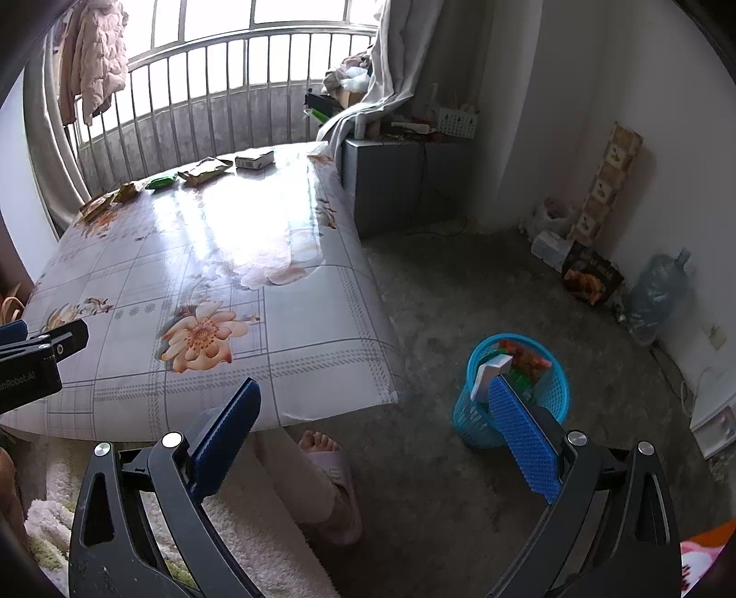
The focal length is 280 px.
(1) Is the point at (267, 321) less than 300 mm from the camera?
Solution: Yep
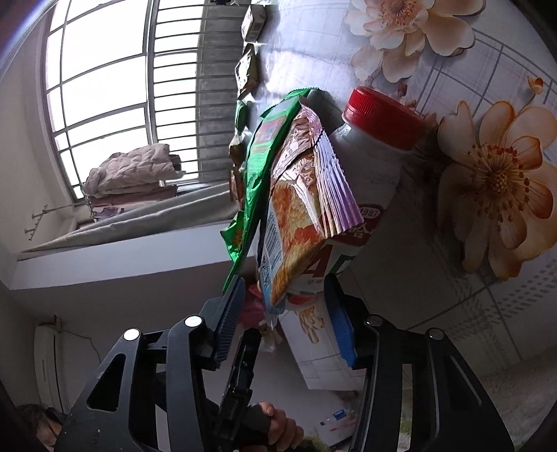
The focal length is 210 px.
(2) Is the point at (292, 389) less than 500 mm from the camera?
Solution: Nope
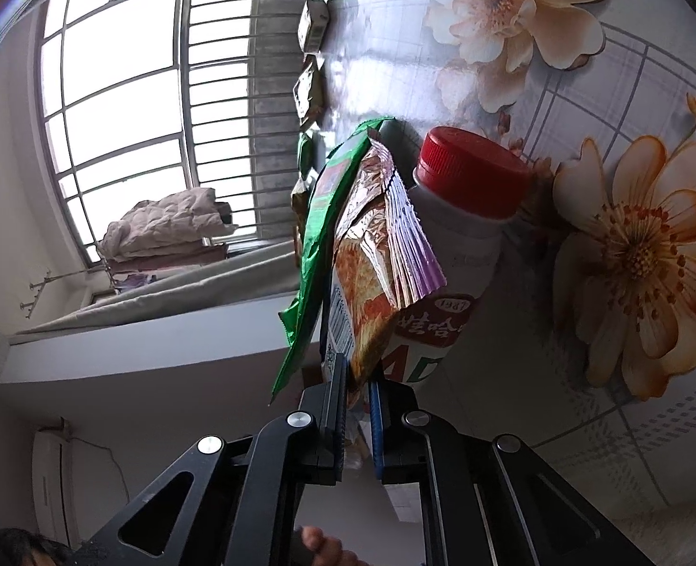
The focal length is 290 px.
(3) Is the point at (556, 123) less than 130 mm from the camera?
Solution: Yep
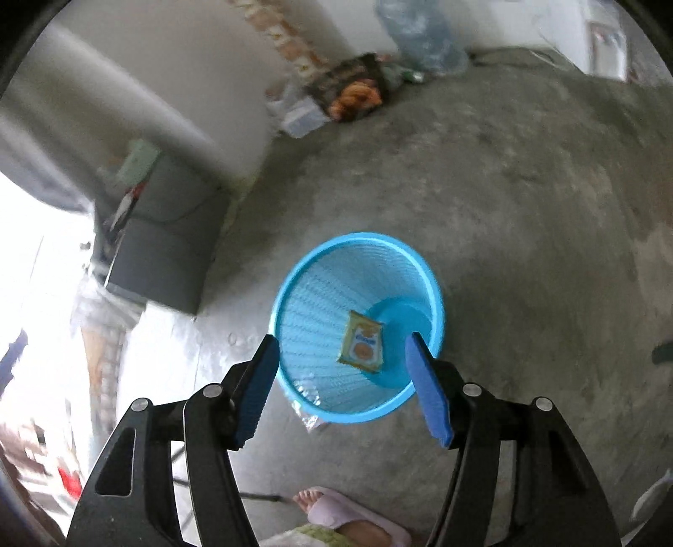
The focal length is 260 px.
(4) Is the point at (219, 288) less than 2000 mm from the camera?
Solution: Yep
